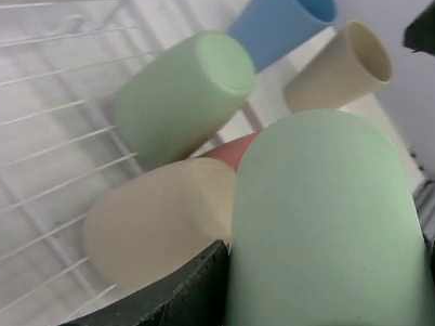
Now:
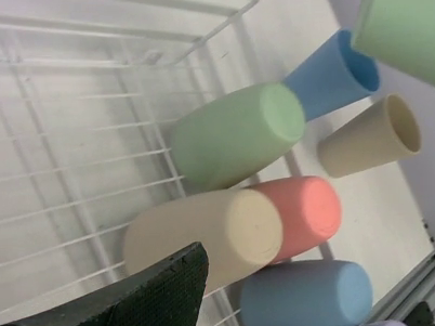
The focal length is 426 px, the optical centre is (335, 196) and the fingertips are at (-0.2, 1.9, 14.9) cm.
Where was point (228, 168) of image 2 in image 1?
[181, 135]
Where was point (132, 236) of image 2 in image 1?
[91, 228]
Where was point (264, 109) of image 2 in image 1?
[204, 64]
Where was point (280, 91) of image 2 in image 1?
[219, 40]
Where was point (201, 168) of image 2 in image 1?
[153, 140]
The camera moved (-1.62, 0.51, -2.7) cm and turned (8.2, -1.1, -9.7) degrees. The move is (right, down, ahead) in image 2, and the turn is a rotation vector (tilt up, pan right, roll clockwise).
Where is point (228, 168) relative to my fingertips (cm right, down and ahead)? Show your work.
Match in image 1: (181, 135)
Lens distortion: small
Corrected for the turn = (181, 135) rotated by (-8.2, 1.1, 9.7) degrees = (199, 172)
Disparity in x = 199 - 228 = -29 px
Pixels from centre = 199 - 335 = -136 px
Depth = (focal length * move right - pixels from centre * move ahead) / disparity = (426 * (-1.62) - (-136) * (-2.7)) / (-29) = (-690.12 - 367.2) / (-29) = -1057.32 / (-29) = 36.5 cm
Right of the camera = (x - centre x) * depth / focal length = (228 - 335) * 36.5 / 426 = -9.2 cm
Down from the camera = (y - centre y) * depth / focal length = (168 - 196) * 36.5 / 426 = -2.4 cm
Offset = (right, down, depth) - fingertips = (-9.2, -2.4, 36.5) - (-0.2, 1.9, 14.9) = (-9.0, -4.3, 21.6) cm
Would closing now pinch that exact spot? no
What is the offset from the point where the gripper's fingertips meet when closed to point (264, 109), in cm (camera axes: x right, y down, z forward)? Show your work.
Match in image 1: (204, 64)
Lens distortion: small
Corrected for the turn = (204, 64) rotated by (-8.2, 1.1, 9.7) degrees = (235, 110)
Disparity in x = 235 - 264 = -29 px
Pixels from centre = 235 - 335 = -100 px
Depth = (focal length * move right - pixels from centre * move ahead) / disparity = (426 * (-1.62) - (-100) * (-2.7)) / (-29) = (-690.12 - 270) / (-29) = -960.12 / (-29) = 33.1 cm
Right of the camera = (x - centre x) * depth / focal length = (264 - 335) * 33.1 / 426 = -5.5 cm
Down from the camera = (y - centre y) * depth / focal length = (109 - 196) * 33.1 / 426 = -6.8 cm
Offset = (right, down, depth) - fingertips = (-5.5, -6.8, 33.1) - (-0.2, 1.9, 14.9) = (-5.3, -8.7, 18.2) cm
Would closing now pinch that exact spot? no
